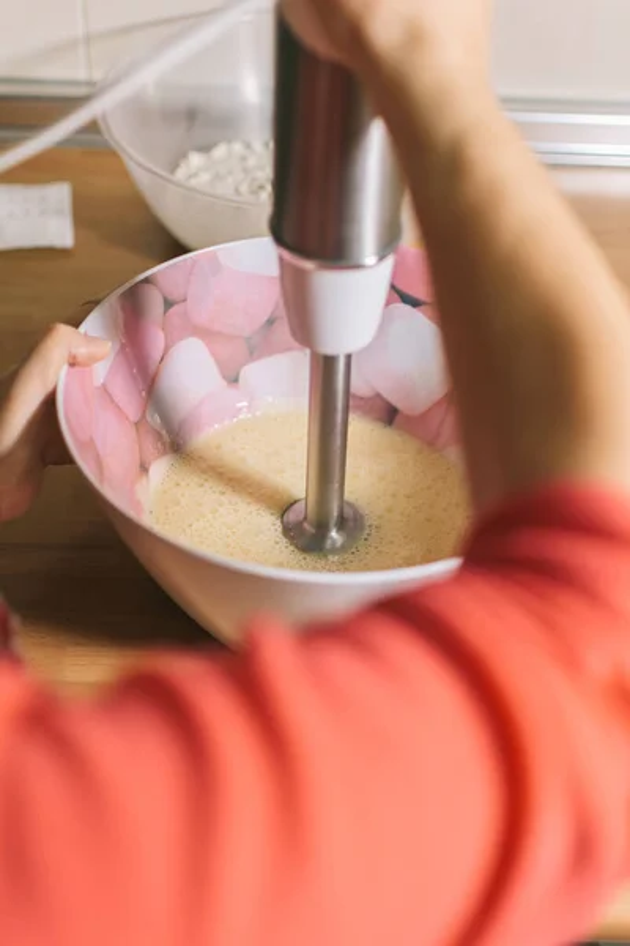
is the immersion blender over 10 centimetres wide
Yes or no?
No
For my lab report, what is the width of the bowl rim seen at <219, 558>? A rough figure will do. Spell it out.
Twenty-two centimetres
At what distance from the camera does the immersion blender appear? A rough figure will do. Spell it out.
Ninety-one centimetres
